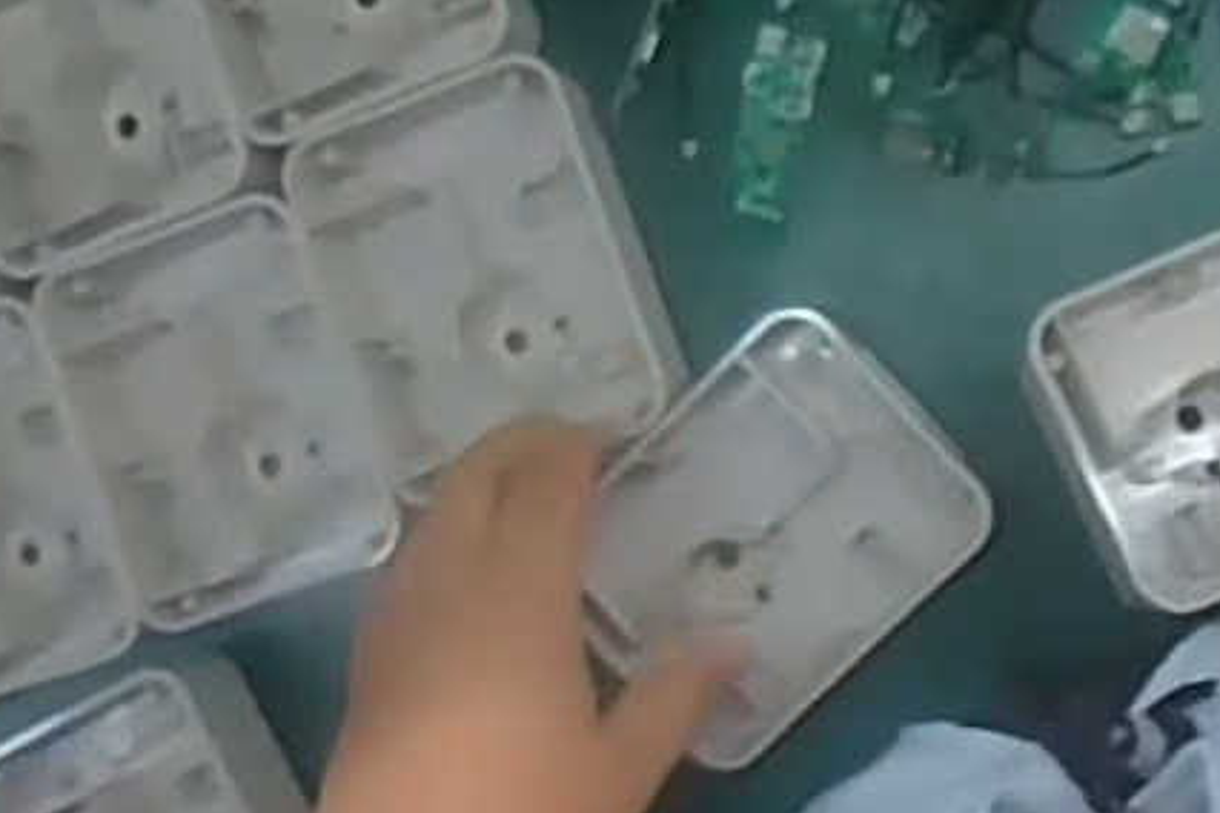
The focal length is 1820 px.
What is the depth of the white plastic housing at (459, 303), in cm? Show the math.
Edges: (490, 64), (632, 432)
Physical span: about 13.1 cm
Apparent span = sqrt((632 - 490)^2 + (432 - 64)^2) = 394 px
Depth = focal length * physical span / apparent span = 1820 * 13.1 / 394 = 60.5 cm
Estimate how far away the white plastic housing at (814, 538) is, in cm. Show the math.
Edges: (613, 669), (912, 395)
Physical span: about 13.1 cm
Apparent span = sqrt((912 - 613)^2 + (669 - 395)^2) = 406 px
Depth = focal length * physical span / apparent span = 1820 * 13.1 / 406 = 58.7 cm
